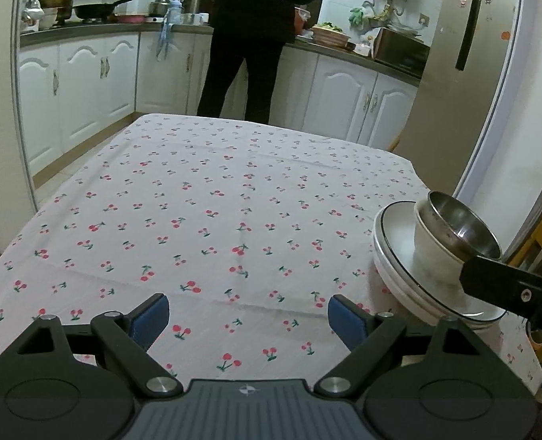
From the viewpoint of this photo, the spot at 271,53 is 1.337 meters away.
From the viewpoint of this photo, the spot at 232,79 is 1.411 meters away.
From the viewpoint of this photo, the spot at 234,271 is 0.235 meters away.
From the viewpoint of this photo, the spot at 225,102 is 1.630 meters away.
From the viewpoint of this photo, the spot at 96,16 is 1.202 meters away.
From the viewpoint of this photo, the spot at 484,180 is 0.583 meters away.
